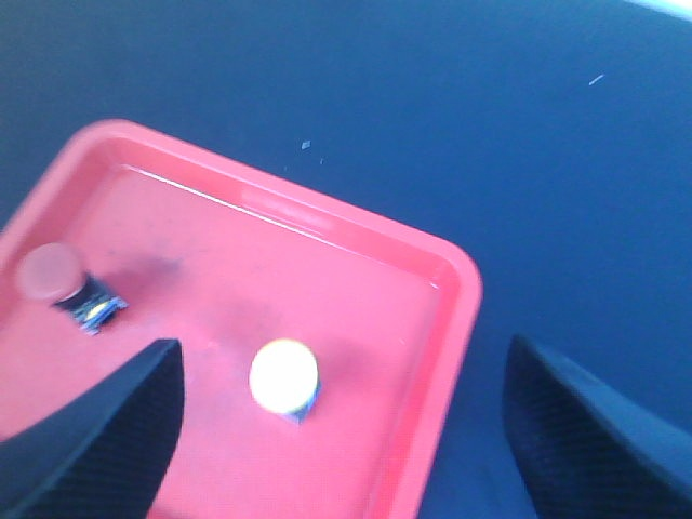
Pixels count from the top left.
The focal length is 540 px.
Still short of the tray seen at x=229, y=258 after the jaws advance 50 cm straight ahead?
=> No.
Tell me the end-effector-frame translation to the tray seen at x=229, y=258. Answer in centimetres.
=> You'd move 8.9 cm left, 9.3 cm down and 28.9 cm forward.
